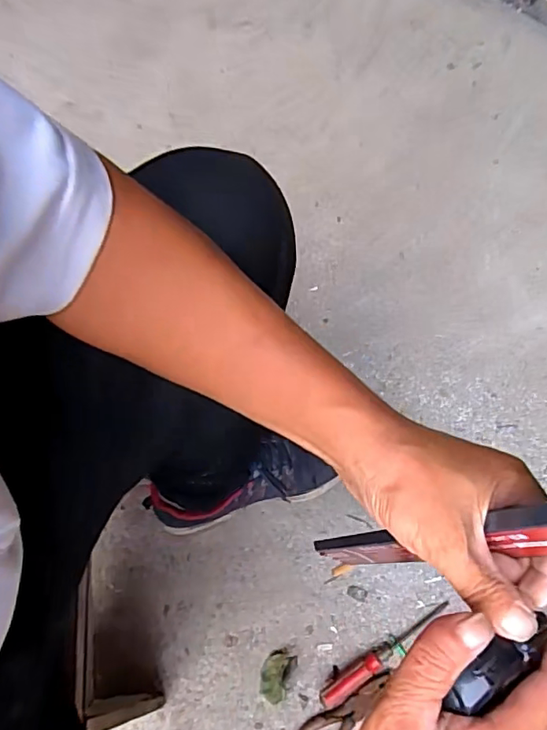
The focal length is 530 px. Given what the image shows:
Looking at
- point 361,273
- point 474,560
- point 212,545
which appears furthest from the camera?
point 361,273

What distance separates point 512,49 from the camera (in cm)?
97.8

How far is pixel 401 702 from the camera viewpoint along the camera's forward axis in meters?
0.236

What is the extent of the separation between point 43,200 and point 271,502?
57.0 centimetres

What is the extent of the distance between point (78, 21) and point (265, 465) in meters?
1.020

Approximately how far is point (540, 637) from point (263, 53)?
1113 mm

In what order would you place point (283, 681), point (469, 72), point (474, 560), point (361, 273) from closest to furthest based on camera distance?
1. point (474, 560)
2. point (283, 681)
3. point (361, 273)
4. point (469, 72)

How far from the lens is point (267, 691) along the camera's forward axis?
668 mm

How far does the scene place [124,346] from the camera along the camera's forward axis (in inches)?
12.60

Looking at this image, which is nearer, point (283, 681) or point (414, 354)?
point (283, 681)

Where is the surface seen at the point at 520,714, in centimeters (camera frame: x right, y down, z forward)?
(12.2, 17.2, 22.6)

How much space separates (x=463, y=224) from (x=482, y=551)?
2.314 feet

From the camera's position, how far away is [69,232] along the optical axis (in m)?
0.286

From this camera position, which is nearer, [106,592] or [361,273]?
[106,592]

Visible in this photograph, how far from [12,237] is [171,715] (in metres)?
0.660

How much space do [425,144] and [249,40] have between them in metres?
0.420

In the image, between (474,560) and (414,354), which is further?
(414,354)

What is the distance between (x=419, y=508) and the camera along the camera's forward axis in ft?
0.837

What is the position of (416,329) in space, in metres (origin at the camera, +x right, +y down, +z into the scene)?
(0.236, -0.049, 0.820)

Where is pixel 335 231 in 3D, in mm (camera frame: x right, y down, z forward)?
(118, -213, 910)

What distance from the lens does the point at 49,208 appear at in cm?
28.1

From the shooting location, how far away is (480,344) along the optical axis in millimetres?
784

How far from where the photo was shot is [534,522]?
225mm
